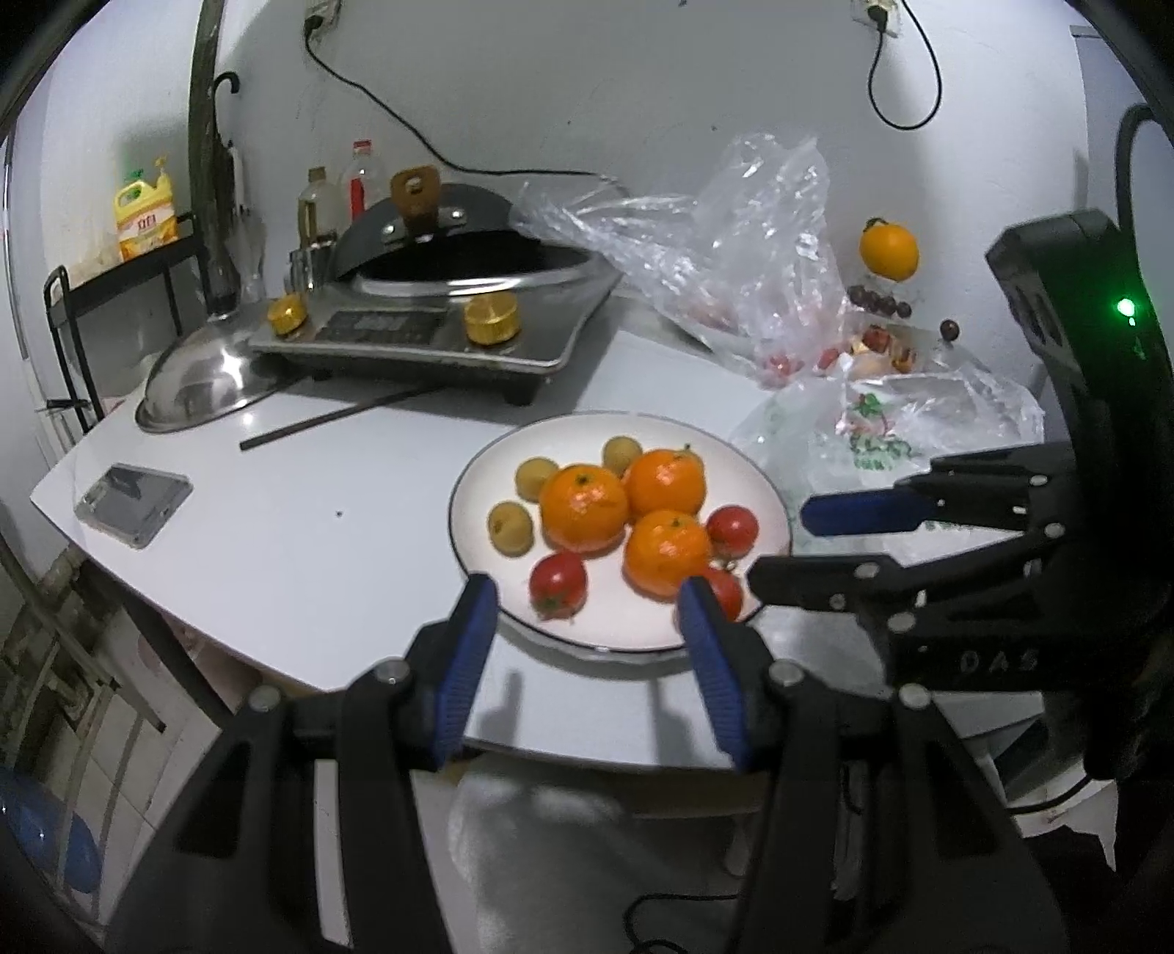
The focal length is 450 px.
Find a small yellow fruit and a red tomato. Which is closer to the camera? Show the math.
Small yellow fruit: pixel (511, 528), depth ~ 21.6 cm
Red tomato: pixel (560, 574), depth ~ 18.9 cm
Compare the depths: 18.9 < 21.6
Closer: red tomato
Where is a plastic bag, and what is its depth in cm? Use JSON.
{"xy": [735, 263], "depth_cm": 39.0}
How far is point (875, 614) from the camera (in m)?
0.10
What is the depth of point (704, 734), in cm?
15.9
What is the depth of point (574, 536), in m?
0.21
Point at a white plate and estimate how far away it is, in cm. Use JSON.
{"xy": [621, 624], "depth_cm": 19.5}
